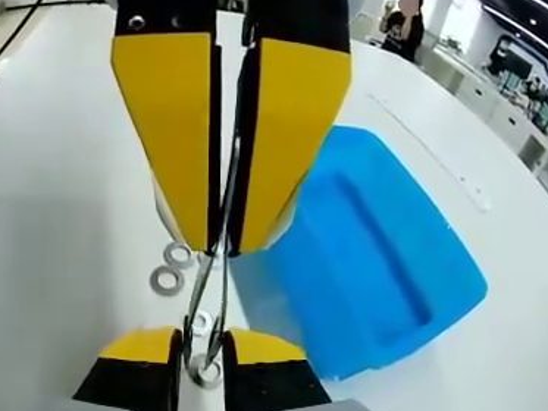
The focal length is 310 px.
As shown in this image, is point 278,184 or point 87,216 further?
point 87,216

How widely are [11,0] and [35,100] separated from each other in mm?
4586

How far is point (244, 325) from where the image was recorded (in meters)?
0.159

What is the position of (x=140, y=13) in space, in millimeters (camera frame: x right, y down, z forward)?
(-26, -40, 51)

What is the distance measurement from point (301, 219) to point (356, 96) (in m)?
0.392

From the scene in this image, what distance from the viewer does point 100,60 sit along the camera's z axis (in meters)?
0.325

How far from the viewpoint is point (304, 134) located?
2.47 inches

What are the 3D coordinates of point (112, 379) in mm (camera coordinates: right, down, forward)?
(-39, 47, 64)

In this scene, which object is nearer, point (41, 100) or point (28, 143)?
point (28, 143)

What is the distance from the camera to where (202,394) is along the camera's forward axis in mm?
125

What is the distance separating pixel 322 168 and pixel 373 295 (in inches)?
4.50

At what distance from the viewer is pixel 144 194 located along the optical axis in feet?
0.650

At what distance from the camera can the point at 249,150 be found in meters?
0.063

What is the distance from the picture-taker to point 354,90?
499 millimetres

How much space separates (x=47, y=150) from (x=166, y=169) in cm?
20.8

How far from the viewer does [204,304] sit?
0.159 meters

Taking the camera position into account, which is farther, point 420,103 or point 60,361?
point 420,103
